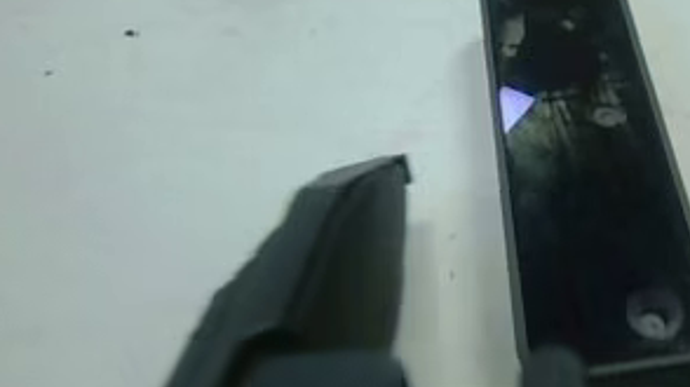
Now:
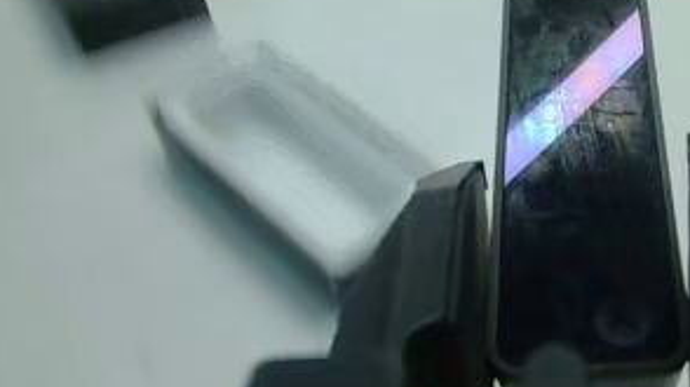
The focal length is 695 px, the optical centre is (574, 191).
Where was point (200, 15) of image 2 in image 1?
out of view
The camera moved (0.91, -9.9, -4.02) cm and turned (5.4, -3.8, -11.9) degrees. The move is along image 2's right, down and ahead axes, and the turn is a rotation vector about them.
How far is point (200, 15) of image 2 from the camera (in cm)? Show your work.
In image 1: out of view, so can't triangulate
Depth ~ 31.1 cm
